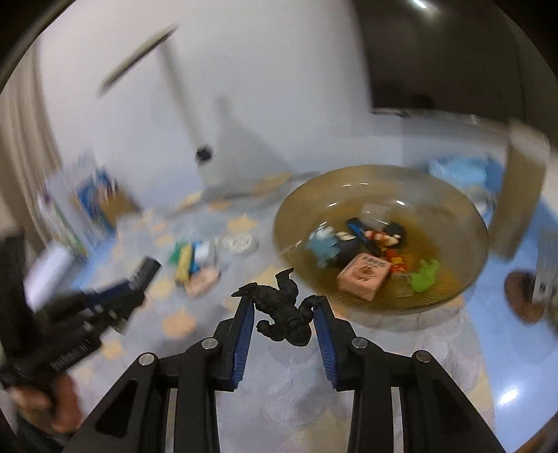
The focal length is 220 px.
Please compare the pink box at [364, 276] and the spot at pixel [157, 243] and say which is nearer to the camera.
Answer:
the pink box at [364, 276]
Which is the far one, the spot at pixel [361, 208] or the spot at pixel [240, 130]?
Answer:
the spot at pixel [240, 130]
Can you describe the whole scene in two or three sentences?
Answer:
A black two-fingered gripper reaches over a table covered with a pale floral sheet, with a dark, crumpled-looking object at its fingertips. Ahead of it is an amber see-through bowl with a mix of small colourful items in it, and a few more small items lie to the left of the bowl. Another black device is partly visible at the left edge, and the background is blurry.
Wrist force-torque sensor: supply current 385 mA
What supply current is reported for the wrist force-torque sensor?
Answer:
The reported supply current is 385 mA.
How far does the camera sit from the point at [284, 312]? Answer in cm. Round it.
Answer:
11 cm
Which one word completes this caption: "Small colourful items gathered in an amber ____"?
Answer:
Bowl
